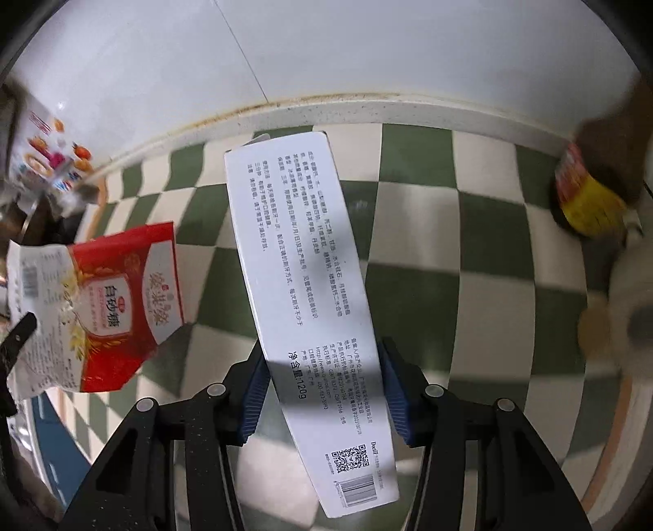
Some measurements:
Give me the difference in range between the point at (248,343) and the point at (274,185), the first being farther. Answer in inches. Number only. 4.1
